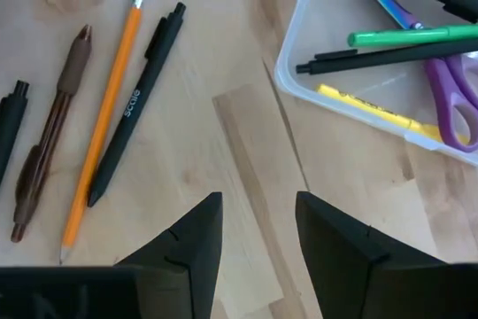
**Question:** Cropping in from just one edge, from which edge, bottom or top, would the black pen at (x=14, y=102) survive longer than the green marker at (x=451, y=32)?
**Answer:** Top

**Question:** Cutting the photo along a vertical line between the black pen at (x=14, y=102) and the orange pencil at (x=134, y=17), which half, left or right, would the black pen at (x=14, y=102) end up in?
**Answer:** Left

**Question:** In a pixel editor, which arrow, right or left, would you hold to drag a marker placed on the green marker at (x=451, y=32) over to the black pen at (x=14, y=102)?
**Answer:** Left

